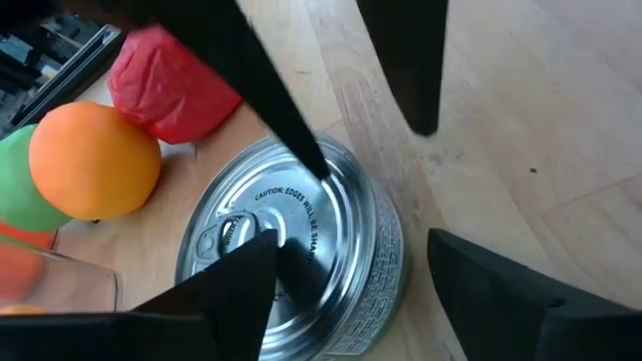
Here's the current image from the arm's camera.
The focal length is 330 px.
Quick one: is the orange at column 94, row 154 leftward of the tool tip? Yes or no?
Yes.
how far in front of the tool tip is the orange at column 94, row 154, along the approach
Looks like 8.1 cm.
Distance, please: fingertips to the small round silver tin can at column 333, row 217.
The gap is 1.2 cm.
